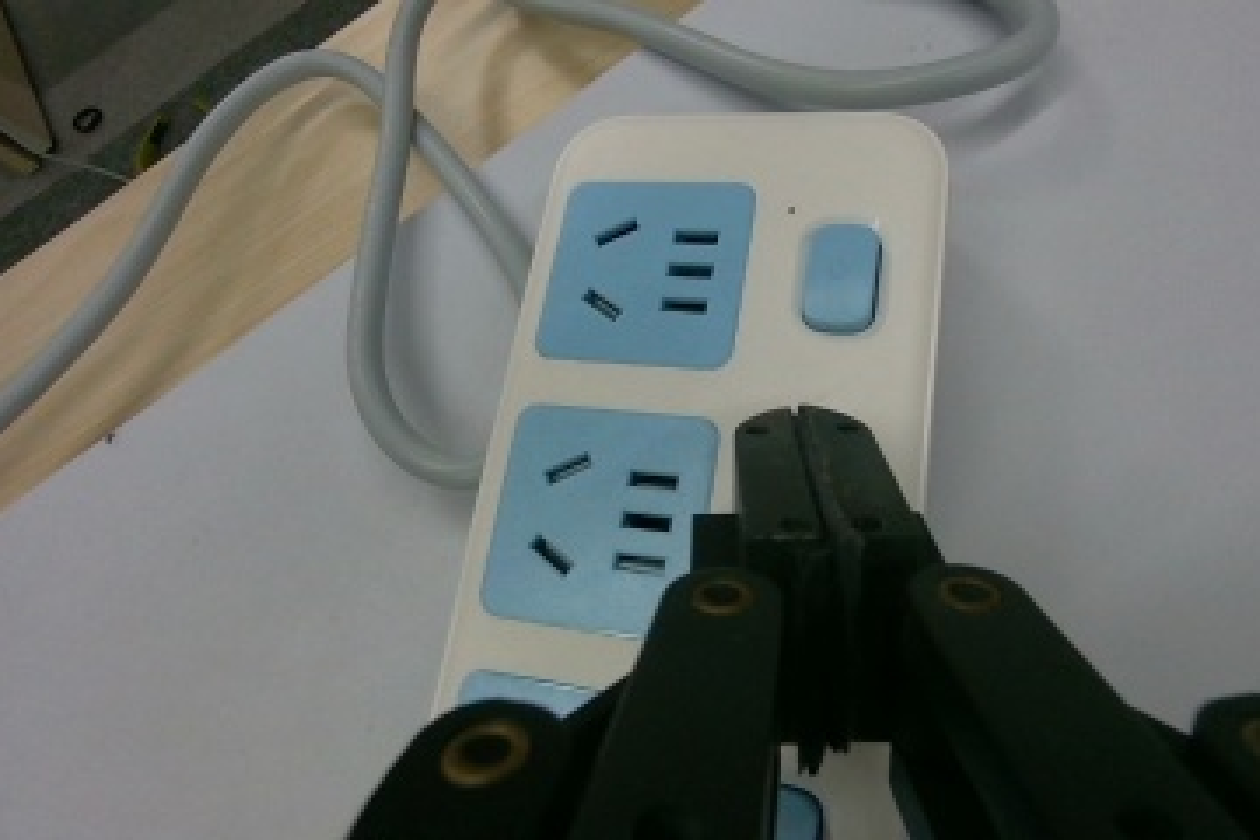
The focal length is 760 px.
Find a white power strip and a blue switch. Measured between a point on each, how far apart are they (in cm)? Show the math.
White power strip: at (694, 351), depth: about 12.2 cm
Blue switch: at (834, 278), depth: about 12.0 cm
Offset across the image: about 2.5 cm
Depth offset = 12.2 - 12.0 = 0.2 cm
Total distance = sqrt(offset across the image^2 + depth offset^2) = sqrt(2.5^2 + 0.2^2) = 2.5 cm
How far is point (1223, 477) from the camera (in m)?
0.129
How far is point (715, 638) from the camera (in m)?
0.064
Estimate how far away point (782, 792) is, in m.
0.084
